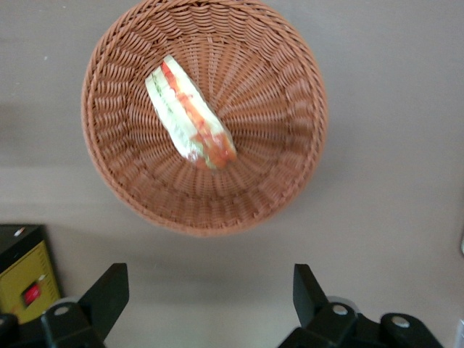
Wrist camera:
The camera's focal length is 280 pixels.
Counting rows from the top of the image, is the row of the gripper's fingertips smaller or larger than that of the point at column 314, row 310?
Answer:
smaller
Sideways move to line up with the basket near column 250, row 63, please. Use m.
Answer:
0.03 m right
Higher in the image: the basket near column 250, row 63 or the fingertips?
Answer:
the basket near column 250, row 63
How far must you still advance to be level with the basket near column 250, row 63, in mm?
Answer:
215 mm
